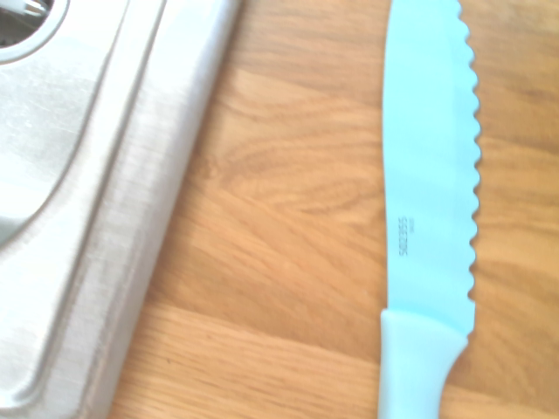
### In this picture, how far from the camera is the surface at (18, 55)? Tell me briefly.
Seen from the camera, the surface at (18, 55) lies at a depth of 213 millimetres.

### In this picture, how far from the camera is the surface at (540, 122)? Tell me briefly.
Seen from the camera, the surface at (540, 122) lies at a depth of 217 millimetres.

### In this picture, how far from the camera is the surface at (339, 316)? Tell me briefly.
Seen from the camera, the surface at (339, 316) lies at a depth of 212 millimetres.

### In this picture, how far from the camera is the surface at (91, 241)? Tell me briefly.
Seen from the camera, the surface at (91, 241) lies at a depth of 198 millimetres.

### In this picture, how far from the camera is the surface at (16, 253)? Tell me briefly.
Seen from the camera, the surface at (16, 253) lies at a depth of 202 millimetres.

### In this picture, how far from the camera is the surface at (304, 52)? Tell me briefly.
Seen from the camera, the surface at (304, 52) lies at a depth of 218 millimetres.

